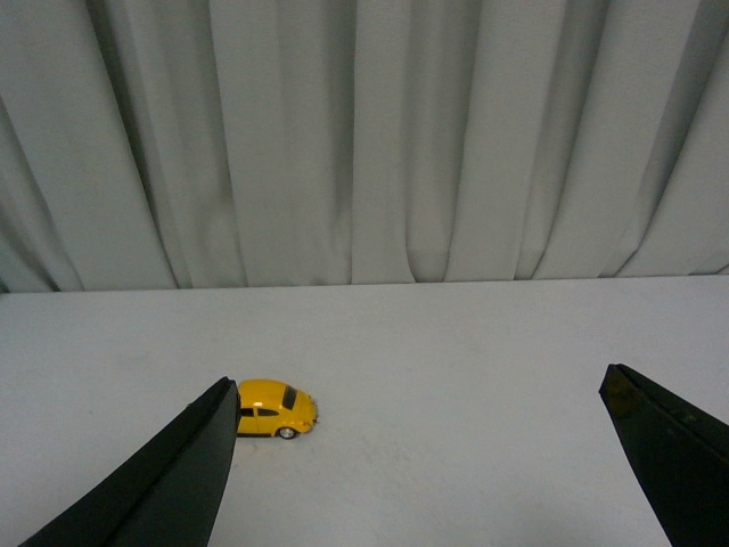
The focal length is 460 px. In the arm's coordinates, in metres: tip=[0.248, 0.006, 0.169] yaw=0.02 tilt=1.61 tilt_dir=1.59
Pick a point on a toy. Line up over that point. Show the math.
Toy: at (275, 409)
Going straight down, the gripper lands: below the image
Error right in the image ≈ -0.084 m
Error up in the image ≈ 0.192 m
Image right, in the arm's axes = (cos(yaw), sin(yaw)) = (cos(0.02), sin(0.02)) = (1.000, 0.020)
Image up, in the arm's axes = (-sin(yaw), cos(yaw)) = (-0.020, 1.000)
Move = error right × image right + error up × image up = -0.084 × (1.000, 0.020) + 0.192 × (-0.020, 1.000) = (-0.088, 0.190) m
New position = tip + move = (0.248, 0.006) + (-0.088, 0.190) = (0.160, 0.196) m
Length of the move = √((-0.088)² + 0.190²) = 0.209 m
Already lined up (within 0.02 m)? 0.209 ≥ 0.02, so no
